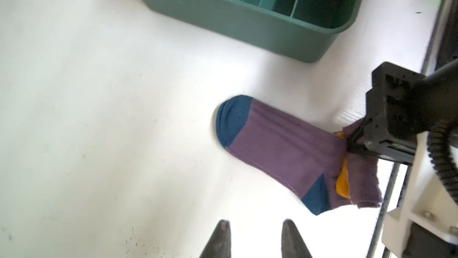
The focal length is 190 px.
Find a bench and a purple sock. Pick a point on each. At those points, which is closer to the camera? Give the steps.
Bench: at (76, 102), depth ≈ 27.3 cm
Purple sock: at (281, 145), depth ≈ 24.7 cm
Compare the depths: 24.7 < 27.3
Answer: purple sock
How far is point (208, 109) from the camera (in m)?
0.266
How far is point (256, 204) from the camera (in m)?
0.242
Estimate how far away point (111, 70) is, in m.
0.280
